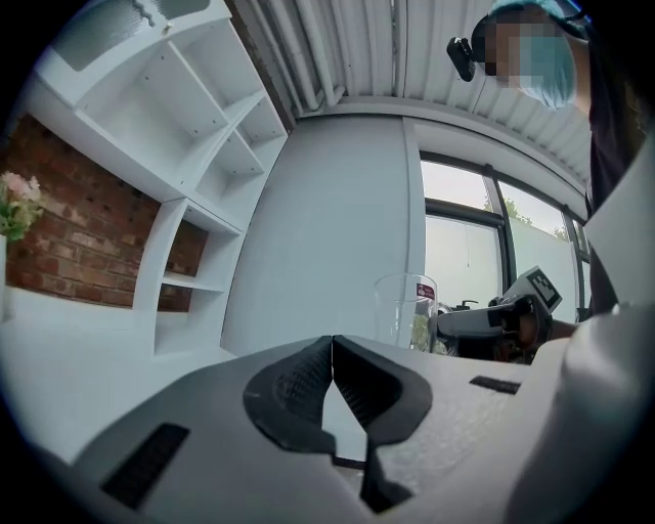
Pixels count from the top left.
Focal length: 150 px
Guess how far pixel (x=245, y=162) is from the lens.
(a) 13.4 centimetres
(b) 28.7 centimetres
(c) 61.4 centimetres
c
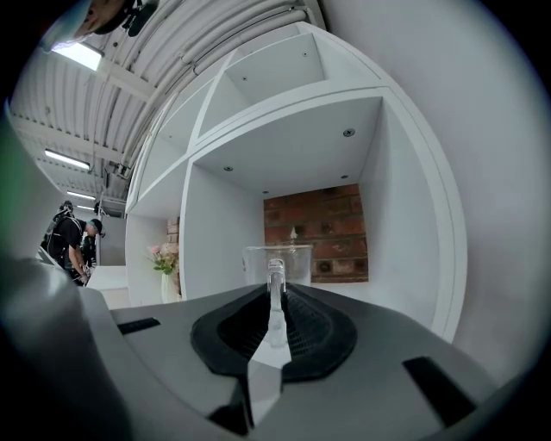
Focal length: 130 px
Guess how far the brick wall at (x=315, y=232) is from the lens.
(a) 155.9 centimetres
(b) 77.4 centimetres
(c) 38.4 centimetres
c
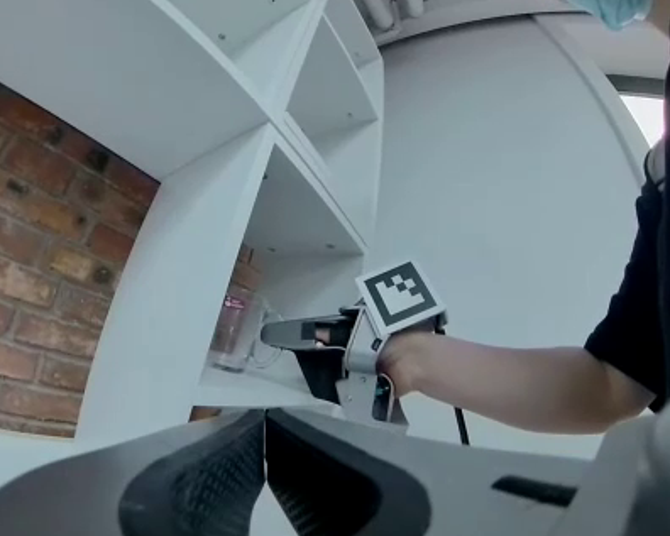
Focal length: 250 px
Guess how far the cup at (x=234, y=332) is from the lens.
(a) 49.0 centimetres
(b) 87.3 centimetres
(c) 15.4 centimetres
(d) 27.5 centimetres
d
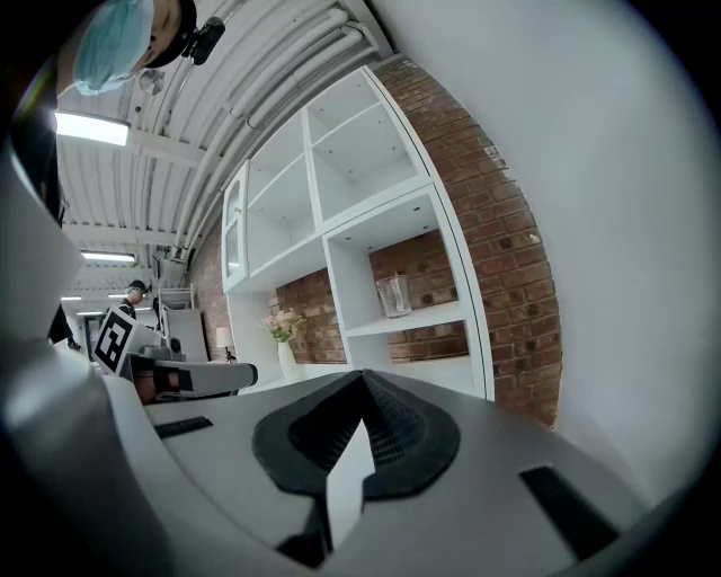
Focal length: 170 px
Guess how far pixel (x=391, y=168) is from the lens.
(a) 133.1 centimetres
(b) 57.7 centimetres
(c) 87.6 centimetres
b
